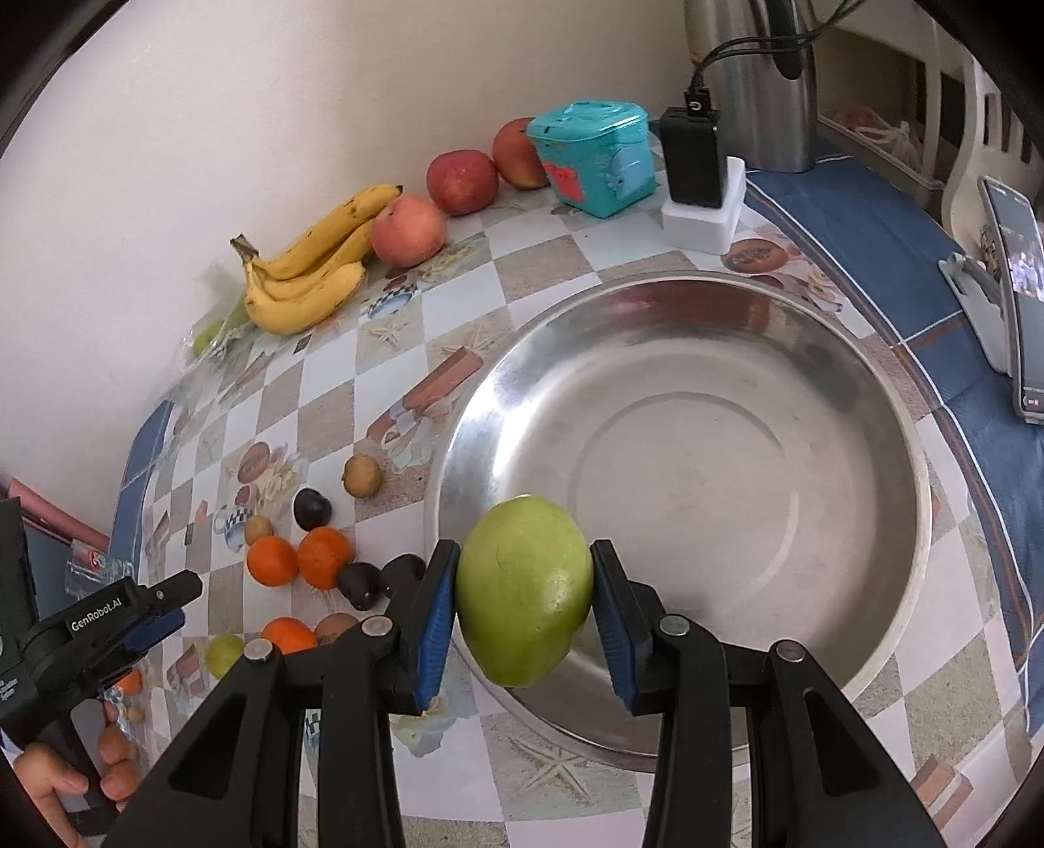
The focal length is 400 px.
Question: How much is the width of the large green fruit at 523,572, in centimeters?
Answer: about 3.5 cm

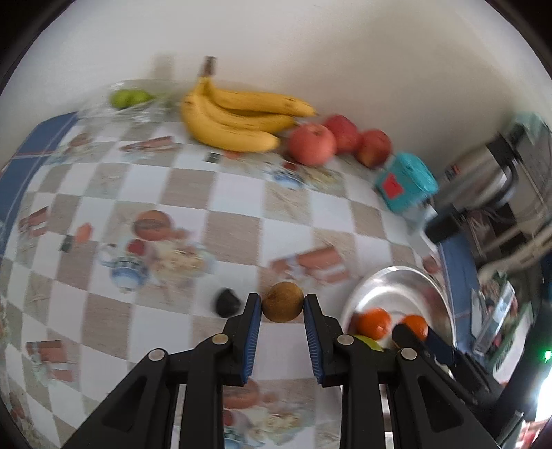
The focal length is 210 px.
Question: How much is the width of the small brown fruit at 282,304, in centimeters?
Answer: about 2.3 cm

